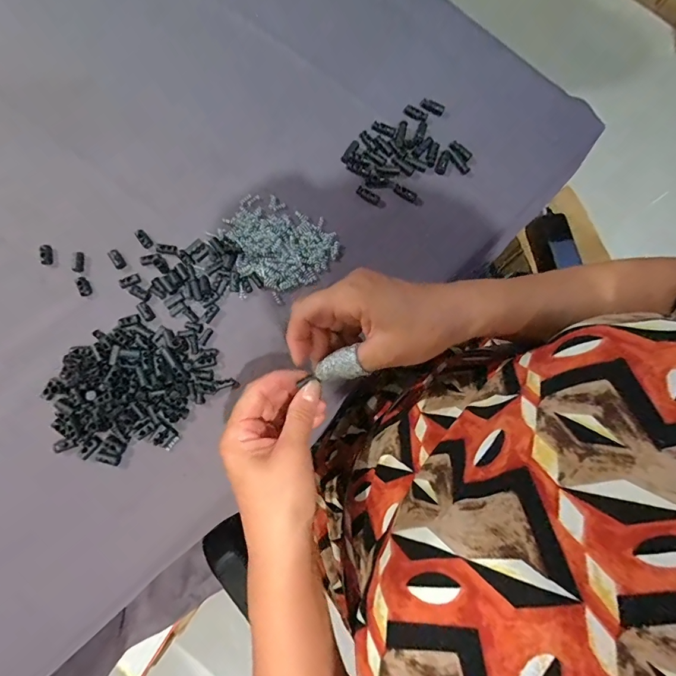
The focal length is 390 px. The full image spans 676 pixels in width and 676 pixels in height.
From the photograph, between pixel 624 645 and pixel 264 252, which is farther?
pixel 264 252

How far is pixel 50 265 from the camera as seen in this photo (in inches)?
15.04

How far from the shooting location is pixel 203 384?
0.350 metres

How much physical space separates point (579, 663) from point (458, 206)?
367 mm

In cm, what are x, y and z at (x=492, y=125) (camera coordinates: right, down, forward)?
(21.8, -30.1, 55.0)

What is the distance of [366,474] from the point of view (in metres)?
0.315

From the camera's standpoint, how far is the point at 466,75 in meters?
0.516

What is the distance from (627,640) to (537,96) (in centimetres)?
53.5

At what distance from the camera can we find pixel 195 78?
0.443 meters

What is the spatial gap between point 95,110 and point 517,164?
556 mm

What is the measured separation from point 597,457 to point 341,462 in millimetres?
242

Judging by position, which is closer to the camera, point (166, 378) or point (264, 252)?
point (166, 378)

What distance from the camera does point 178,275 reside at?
0.375 metres

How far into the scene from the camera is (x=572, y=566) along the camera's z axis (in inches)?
7.09

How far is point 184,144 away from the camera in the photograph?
0.421 metres

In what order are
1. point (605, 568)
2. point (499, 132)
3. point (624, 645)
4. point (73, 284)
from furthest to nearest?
1. point (499, 132)
2. point (73, 284)
3. point (605, 568)
4. point (624, 645)

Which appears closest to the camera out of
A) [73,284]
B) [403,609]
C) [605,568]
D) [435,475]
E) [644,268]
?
[605,568]

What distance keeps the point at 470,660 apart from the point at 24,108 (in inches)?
24.81

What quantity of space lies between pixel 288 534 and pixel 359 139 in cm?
37.9

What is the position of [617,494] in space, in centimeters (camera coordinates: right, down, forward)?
(13.1, 7.4, 18.3)

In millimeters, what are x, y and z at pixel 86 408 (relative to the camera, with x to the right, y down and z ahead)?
(-220, 61, 340)

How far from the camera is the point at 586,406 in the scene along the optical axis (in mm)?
205
